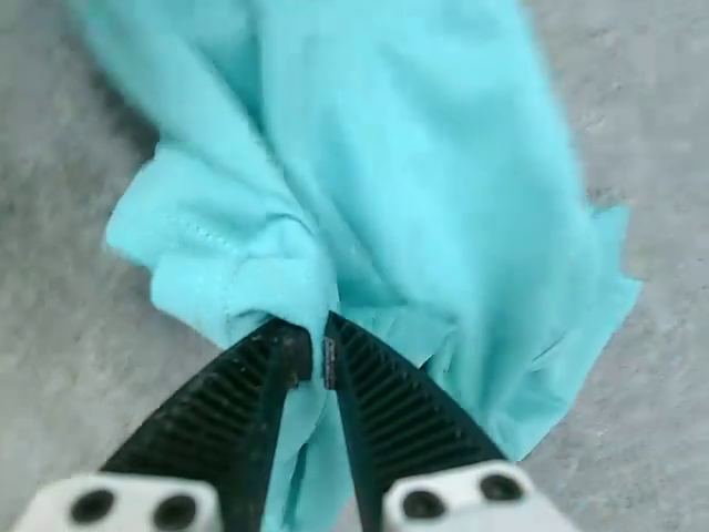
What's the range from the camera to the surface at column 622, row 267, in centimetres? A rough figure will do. 23 centimetres
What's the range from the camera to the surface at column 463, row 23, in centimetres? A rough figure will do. 18 centimetres
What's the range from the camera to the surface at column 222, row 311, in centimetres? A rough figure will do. 13 centimetres
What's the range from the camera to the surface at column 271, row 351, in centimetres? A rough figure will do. 12 centimetres
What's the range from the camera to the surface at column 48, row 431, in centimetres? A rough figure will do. 20 centimetres
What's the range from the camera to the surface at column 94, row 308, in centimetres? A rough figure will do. 19 centimetres
